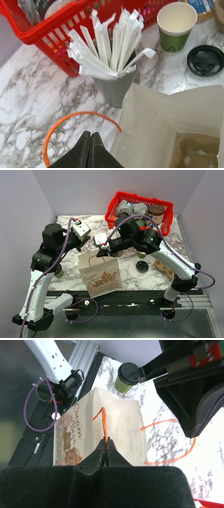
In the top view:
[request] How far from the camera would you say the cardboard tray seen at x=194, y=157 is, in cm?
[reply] 41.3 cm
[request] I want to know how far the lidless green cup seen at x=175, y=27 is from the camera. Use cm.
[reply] 49.4 cm
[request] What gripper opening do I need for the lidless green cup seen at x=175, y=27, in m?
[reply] 0.086 m
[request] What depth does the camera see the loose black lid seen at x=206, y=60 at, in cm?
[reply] 51.8 cm
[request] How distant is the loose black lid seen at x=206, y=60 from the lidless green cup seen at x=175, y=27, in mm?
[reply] 120 mm
